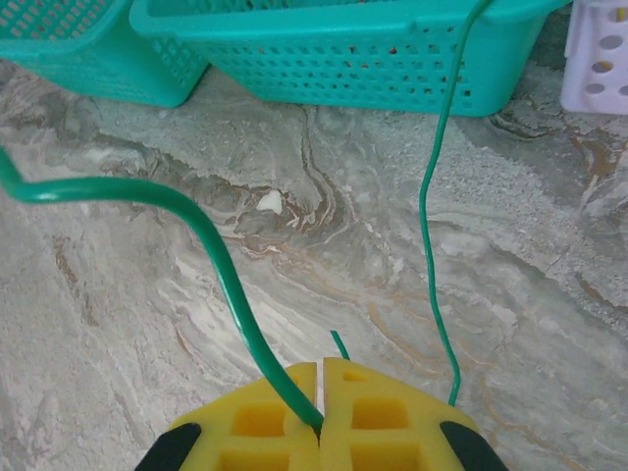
depth reading for pixel (343,194) (inches):
10.0
camera-nearest of pixel (508,152) and pixel (43,260):
pixel (508,152)
Distance (pixel (343,194), pixel (69,257)) (inches):
10.0
pixel (152,340) camera distance (inches):
10.4
